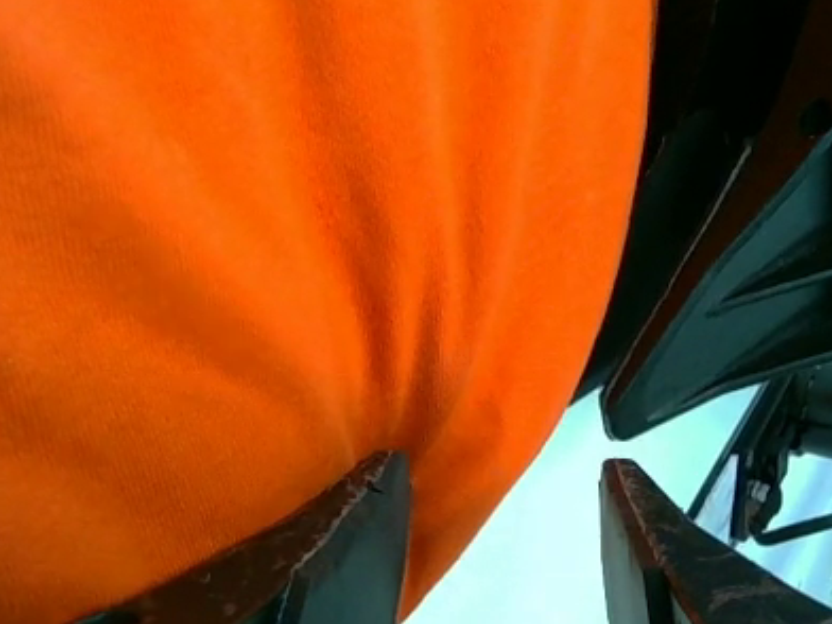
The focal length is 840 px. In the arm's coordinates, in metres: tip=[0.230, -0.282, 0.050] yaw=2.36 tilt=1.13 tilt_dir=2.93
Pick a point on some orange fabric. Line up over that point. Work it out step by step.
Orange fabric: pixel (251, 156)
Going straight down, the gripper lands at: (394, 446)
Offset right in the picture ≈ -0.023 m
Offset up in the picture ≈ 0.056 m
Picture right, in the arm's axes = (cos(yaw), sin(yaw)) = (cos(2.36), sin(2.36)) = (-0.710, 0.704)
Picture up, in the arm's axes = (-sin(yaw), cos(yaw)) = (-0.704, -0.710)
Move = offset right * picture right + offset up * picture up = -0.023 * (-0.710, 0.704) + 0.056 * (-0.704, -0.710) = (-0.023, -0.056) m
Target = tip + move = (0.230, -0.282) + (-0.023, -0.056) = (0.207, -0.338) m
Distance to move = sqrt((-0.023)^2 + (-0.056)^2) = 0.061 m
Lined up before the move (within 0.02 m)? 0.061 >= 0.02, so no
